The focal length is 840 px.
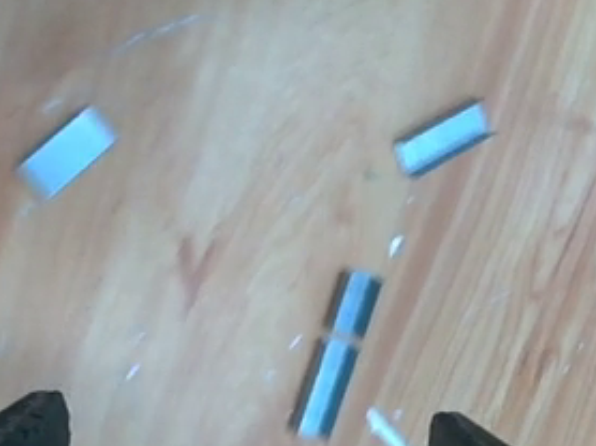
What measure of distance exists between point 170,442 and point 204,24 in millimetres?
129

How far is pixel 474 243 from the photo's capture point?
298mm

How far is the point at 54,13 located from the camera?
0.760 ft

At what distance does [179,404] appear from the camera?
0.262m

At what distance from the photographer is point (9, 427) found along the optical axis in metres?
0.120

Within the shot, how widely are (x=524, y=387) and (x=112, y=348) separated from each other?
15.8 centimetres

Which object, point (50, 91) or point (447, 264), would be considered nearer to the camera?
point (50, 91)

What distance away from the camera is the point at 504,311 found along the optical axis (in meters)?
0.308

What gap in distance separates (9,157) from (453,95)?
14.4cm

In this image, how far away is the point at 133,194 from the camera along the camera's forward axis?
247 mm

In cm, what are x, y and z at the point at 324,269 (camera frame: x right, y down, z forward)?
(0.8, 1.5, 27.5)

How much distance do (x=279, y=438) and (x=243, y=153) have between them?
0.096 metres

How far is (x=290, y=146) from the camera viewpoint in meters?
0.265

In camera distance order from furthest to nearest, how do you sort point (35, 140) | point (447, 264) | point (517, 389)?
point (517, 389) → point (447, 264) → point (35, 140)

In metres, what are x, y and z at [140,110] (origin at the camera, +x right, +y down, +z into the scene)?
(-0.046, -0.032, 0.245)

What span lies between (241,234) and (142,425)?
6.8 centimetres

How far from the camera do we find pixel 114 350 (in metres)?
0.251

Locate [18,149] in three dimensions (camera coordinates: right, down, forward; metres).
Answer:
(-0.078, -0.020, 0.232)

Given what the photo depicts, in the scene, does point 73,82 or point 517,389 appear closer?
point 73,82

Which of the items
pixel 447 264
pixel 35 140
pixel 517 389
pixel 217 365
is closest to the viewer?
pixel 35 140

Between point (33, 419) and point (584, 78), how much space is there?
243 millimetres

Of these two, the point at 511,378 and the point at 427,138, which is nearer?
the point at 427,138

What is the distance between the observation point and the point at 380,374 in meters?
0.290
